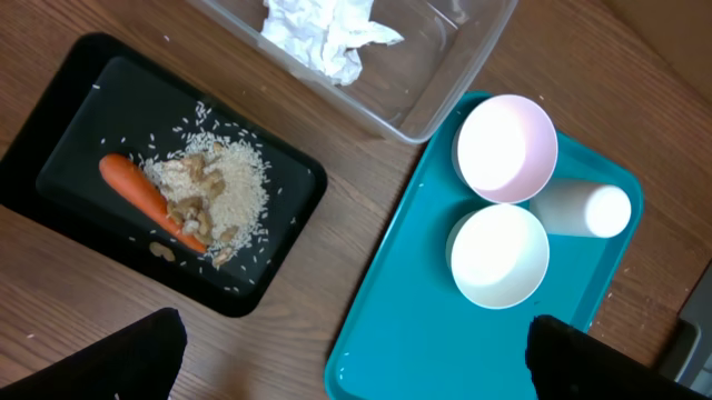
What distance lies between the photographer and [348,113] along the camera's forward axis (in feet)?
1.35

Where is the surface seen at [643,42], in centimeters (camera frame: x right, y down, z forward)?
(37.5, -20.9, 47.0)

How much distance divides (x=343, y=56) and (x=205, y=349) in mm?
361

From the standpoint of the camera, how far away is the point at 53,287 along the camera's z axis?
37.8cm

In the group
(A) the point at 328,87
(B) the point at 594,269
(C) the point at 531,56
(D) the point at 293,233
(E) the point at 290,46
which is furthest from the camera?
(B) the point at 594,269

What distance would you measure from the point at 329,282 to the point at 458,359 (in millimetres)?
197

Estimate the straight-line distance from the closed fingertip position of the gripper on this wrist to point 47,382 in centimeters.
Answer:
6.2

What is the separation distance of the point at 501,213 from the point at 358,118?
20.1 cm

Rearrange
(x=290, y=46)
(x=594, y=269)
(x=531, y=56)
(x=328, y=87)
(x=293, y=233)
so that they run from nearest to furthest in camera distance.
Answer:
1. (x=328, y=87)
2. (x=290, y=46)
3. (x=293, y=233)
4. (x=531, y=56)
5. (x=594, y=269)

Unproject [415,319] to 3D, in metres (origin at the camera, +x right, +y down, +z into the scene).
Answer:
(0.070, 0.146, 0.446)

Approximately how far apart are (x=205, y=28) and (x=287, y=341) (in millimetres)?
361

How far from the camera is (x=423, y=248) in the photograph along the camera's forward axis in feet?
1.45

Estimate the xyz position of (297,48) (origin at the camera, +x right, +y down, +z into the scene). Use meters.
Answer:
(-0.062, -0.156, 0.367)

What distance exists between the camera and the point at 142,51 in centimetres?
37.3

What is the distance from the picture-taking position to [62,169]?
0.37 meters

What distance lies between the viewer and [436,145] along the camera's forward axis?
43.3 centimetres

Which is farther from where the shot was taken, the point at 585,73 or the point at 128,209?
the point at 585,73

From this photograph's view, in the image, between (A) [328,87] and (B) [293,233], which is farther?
(B) [293,233]

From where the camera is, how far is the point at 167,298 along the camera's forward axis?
0.40 m

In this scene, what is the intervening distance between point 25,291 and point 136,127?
20.8 centimetres

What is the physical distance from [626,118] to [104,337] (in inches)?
27.21

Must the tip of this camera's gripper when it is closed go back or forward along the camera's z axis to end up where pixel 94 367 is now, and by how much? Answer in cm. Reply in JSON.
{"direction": "back", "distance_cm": 3.1}

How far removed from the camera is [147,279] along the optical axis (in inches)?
15.43

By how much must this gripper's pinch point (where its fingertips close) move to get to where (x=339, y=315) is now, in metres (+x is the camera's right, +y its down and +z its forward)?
(-0.021, 0.102, 0.336)

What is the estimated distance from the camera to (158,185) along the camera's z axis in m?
0.38

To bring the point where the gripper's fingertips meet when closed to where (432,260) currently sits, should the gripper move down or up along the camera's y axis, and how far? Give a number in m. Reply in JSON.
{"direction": "down", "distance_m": 0.039}

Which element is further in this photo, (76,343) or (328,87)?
(76,343)
